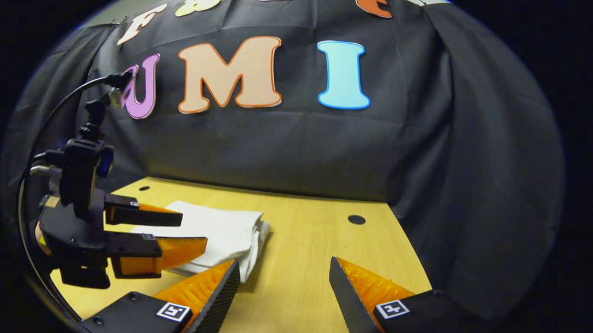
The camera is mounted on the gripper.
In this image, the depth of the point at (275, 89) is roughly 556 mm.
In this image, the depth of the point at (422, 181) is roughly 557 mm.
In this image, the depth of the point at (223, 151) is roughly 642 mm.
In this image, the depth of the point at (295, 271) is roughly 316 mm.
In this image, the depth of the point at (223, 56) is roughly 508 mm.
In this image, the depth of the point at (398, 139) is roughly 540 mm.
